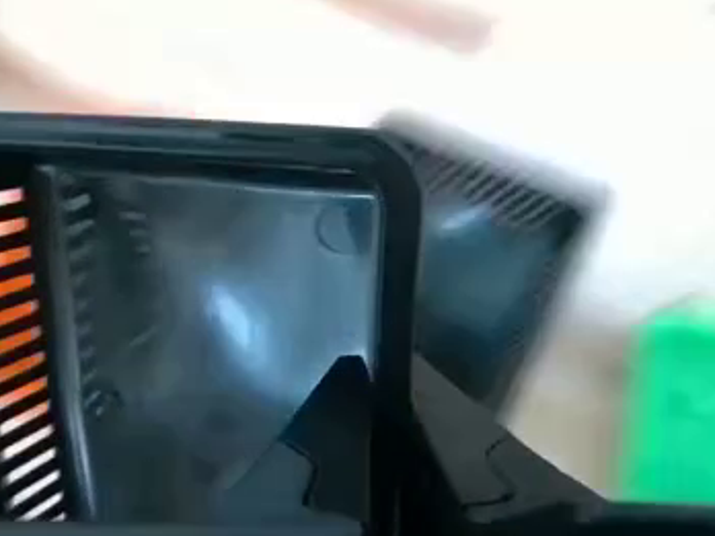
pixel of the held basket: x=109, y=341
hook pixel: Hook not visible.
